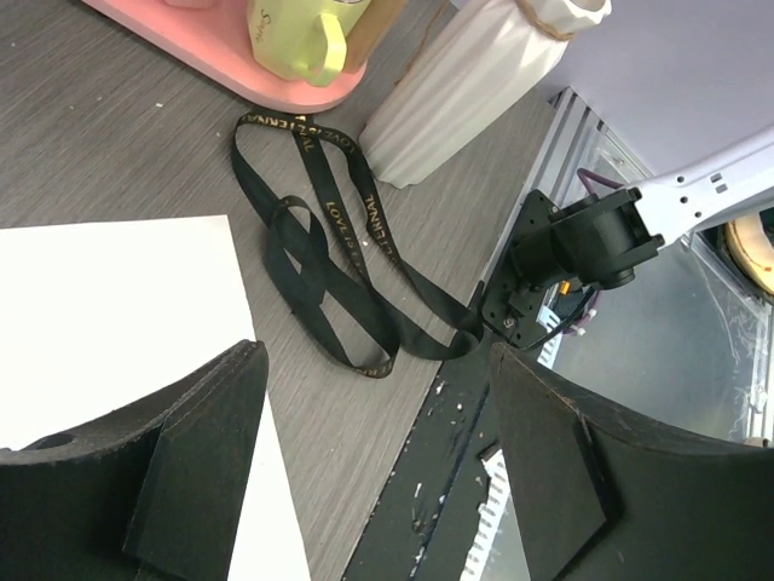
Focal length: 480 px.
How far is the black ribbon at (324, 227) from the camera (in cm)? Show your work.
Real size ≈ 26.5 cm
Endpoints: (245, 115), (415, 355)
Apparent size = √((415 - 245)² + (355 - 115)²) = 294 px
Depth = focal length · real size / apparent size = 480 · 26.5 / 294 = 43.3 cm
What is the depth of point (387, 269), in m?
0.461
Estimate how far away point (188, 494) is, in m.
0.089
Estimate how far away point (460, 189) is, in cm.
53.4
